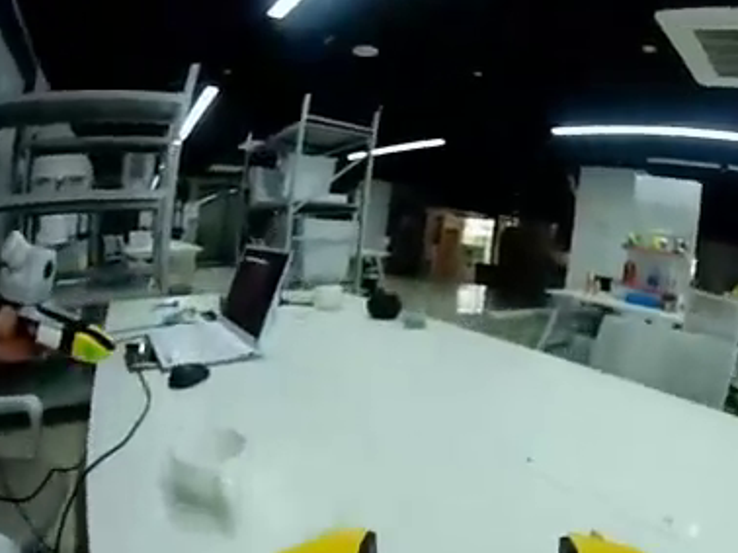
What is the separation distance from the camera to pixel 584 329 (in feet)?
13.60

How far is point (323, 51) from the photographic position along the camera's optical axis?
332.0 centimetres

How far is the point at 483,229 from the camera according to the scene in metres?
5.58

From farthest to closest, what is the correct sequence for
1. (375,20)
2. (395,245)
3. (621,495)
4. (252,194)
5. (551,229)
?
1. (395,245)
2. (551,229)
3. (252,194)
4. (375,20)
5. (621,495)

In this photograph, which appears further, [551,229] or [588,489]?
[551,229]

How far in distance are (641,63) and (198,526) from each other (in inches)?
132.37

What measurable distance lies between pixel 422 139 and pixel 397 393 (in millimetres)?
5293

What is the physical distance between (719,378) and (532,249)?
4.74 meters

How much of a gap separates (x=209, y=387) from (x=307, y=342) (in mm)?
403

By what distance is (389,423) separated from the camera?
2.165ft

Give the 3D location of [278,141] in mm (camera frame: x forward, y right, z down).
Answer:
(3201, -772, -1099)

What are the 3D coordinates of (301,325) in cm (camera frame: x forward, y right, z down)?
(132.3, -22.0, 15.1)

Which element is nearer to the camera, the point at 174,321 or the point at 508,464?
the point at 508,464

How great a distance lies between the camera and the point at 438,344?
1.20 m

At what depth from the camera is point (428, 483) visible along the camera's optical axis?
479 mm

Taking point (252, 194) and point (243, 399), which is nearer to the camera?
point (243, 399)

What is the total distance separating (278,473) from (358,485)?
0.11 metres

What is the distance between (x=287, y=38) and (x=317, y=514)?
3.57 metres

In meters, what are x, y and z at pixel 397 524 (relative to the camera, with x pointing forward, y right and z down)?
(0.396, 0.020, 0.270)

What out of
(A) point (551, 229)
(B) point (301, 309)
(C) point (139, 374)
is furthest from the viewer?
(A) point (551, 229)

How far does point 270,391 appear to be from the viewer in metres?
0.77

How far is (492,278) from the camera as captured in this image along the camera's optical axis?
5558mm

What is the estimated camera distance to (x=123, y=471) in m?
0.44
